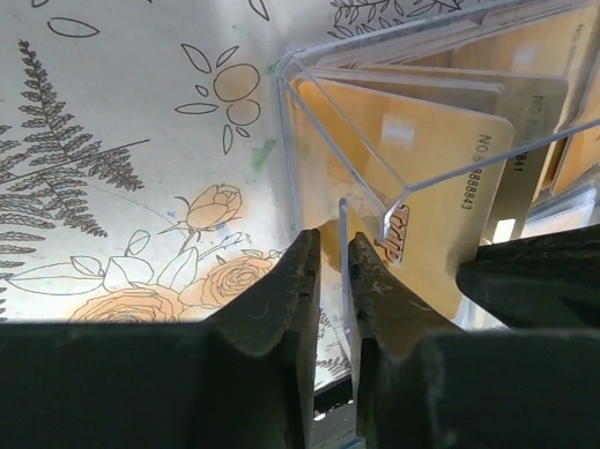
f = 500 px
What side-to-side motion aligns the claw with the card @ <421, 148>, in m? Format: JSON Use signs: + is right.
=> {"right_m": 0.024}
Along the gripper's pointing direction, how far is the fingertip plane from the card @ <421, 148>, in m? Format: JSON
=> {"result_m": 0.010}
